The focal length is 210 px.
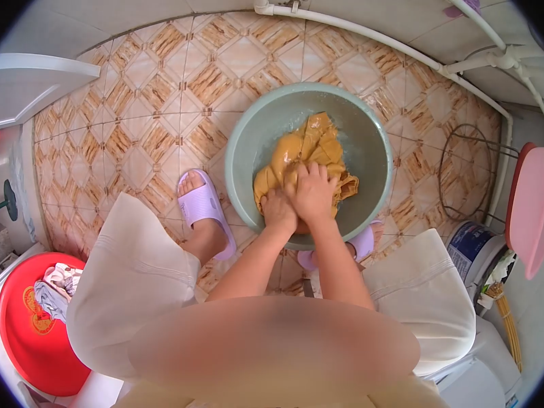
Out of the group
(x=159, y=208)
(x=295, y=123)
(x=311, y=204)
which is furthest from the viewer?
(x=159, y=208)

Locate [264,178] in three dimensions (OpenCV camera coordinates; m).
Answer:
(-0.017, -0.058, 0.477)

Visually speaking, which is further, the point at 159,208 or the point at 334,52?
the point at 159,208

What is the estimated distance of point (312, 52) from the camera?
415 millimetres

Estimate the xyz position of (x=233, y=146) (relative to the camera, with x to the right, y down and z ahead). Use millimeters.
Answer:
(-73, -108, 380)

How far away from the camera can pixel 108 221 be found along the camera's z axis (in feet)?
0.704

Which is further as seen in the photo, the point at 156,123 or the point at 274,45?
the point at 156,123

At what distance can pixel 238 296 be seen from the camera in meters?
0.301

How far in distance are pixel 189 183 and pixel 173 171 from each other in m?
0.073

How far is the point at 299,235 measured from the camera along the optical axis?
1.561 feet

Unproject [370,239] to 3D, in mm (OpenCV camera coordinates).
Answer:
(273, 97, 529)

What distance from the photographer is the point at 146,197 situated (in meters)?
0.551

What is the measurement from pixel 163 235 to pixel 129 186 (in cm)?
35.8

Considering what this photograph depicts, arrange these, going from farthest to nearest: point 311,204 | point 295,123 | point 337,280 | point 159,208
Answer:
point 159,208 → point 295,123 → point 311,204 → point 337,280

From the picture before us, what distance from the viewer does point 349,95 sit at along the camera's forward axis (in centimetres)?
34.3

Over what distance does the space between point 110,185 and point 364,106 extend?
0.749m

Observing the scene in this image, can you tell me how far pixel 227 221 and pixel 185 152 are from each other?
0.219 metres

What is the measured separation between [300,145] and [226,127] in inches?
7.44

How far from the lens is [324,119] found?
1.494ft

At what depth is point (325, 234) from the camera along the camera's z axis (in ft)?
1.208

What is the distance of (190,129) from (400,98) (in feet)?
1.899

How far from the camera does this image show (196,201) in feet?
1.609

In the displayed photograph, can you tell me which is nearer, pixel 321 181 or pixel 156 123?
pixel 321 181
